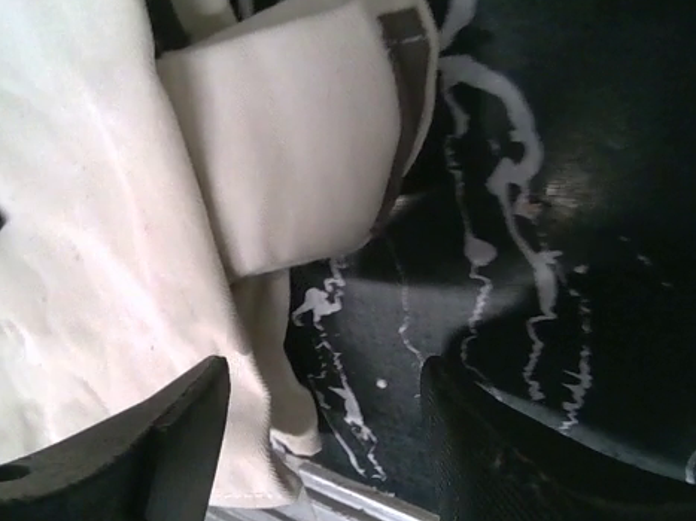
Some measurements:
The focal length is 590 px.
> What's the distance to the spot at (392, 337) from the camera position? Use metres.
0.158 metres
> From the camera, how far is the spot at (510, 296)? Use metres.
0.130 metres
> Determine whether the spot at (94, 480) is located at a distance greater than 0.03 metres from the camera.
Yes
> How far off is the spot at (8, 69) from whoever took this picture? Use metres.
0.146 metres
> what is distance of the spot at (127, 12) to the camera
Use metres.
0.123 metres
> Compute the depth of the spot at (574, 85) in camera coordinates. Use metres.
0.102 metres
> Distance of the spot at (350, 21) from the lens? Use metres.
0.110 metres
